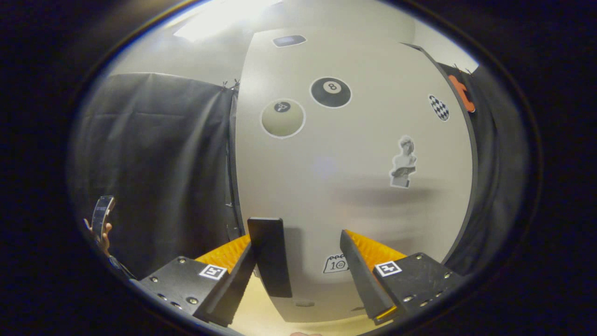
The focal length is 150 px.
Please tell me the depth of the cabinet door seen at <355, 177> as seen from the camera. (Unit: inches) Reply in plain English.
The camera is 5.2 inches from the cabinet door seen at <355, 177>.
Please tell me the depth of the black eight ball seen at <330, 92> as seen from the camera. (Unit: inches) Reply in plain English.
The camera is 4.8 inches from the black eight ball seen at <330, 92>.
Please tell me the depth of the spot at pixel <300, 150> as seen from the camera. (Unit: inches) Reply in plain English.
The camera is 5.0 inches from the spot at pixel <300, 150>.
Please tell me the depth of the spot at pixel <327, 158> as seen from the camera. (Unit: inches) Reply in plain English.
The camera is 5.1 inches from the spot at pixel <327, 158>.
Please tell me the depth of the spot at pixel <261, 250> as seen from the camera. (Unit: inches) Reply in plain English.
The camera is 4.4 inches from the spot at pixel <261, 250>.
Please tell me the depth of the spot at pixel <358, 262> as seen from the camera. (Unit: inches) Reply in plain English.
The camera is 3.4 inches from the spot at pixel <358, 262>.
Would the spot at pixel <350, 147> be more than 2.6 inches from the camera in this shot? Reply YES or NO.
YES
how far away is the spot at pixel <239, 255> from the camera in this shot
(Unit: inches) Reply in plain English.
Roughly 3.7 inches from the viewpoint.
